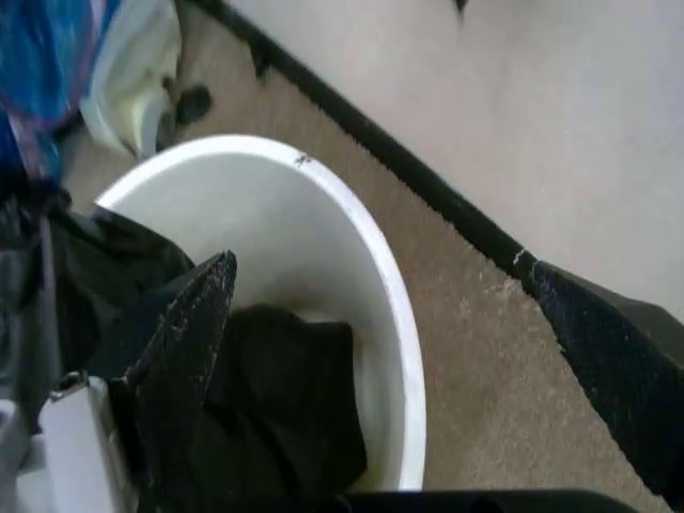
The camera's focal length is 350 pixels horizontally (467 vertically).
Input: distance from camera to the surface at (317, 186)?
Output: approx. 0.219 metres
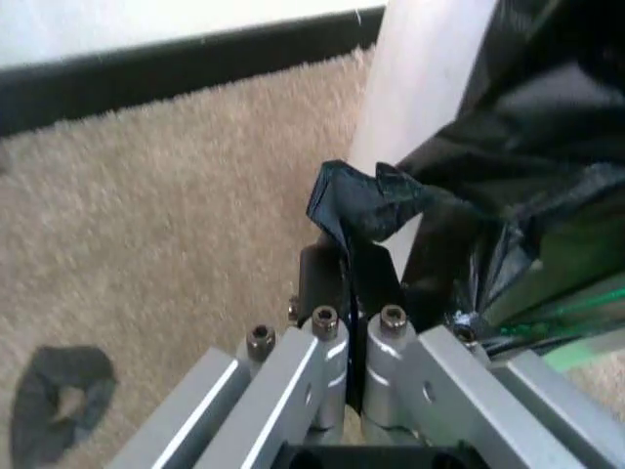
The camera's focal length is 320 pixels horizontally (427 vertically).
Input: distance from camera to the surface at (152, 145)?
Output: approx. 0.337 metres
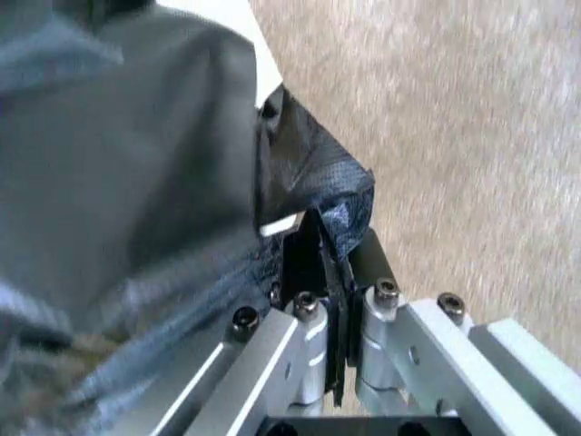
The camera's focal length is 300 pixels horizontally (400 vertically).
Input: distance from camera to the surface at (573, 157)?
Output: approx. 0.274 metres
